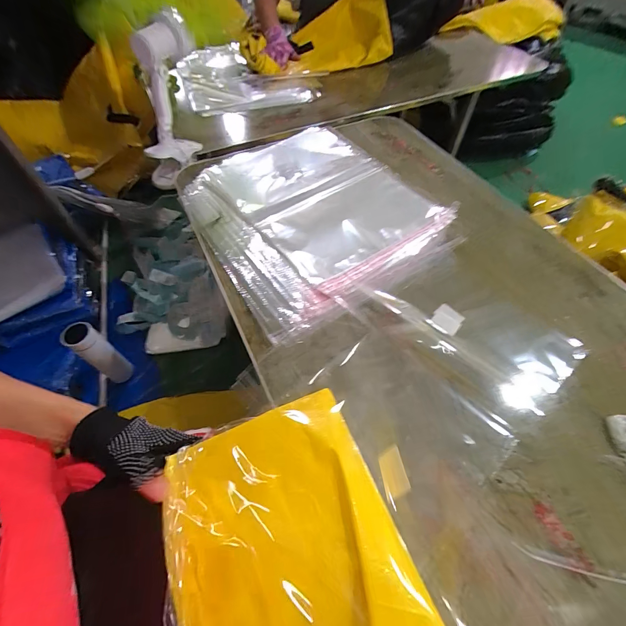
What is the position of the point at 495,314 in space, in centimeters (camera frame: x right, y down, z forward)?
(28.3, 0.2, 50.5)

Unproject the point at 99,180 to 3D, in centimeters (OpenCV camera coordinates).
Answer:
(-88.4, -54.9, 134.2)

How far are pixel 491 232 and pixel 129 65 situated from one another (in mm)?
1542

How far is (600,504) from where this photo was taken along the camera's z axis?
360mm

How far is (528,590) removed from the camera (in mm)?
315

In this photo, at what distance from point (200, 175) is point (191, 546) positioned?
68.2cm

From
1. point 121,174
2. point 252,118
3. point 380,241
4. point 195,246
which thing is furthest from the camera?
point 121,174

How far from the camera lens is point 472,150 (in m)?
1.46

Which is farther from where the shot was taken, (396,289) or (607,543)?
(396,289)

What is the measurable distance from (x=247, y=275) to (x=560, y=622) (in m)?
0.55

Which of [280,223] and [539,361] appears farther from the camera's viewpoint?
[280,223]

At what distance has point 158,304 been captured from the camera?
41.56 inches

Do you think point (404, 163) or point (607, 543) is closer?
point (607, 543)

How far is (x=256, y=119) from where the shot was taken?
2.876 feet

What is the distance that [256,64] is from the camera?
3.137 ft

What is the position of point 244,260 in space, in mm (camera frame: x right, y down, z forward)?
(-120, -92, 565)

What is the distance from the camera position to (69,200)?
1.11m

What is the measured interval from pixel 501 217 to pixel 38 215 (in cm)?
129.6

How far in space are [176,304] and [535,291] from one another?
37.63 inches

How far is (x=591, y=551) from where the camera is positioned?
13.16 inches

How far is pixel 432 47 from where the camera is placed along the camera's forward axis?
116.4 centimetres

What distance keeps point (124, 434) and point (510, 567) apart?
0.40 meters

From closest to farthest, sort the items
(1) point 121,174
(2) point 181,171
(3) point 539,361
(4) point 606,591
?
(4) point 606,591 → (3) point 539,361 → (2) point 181,171 → (1) point 121,174
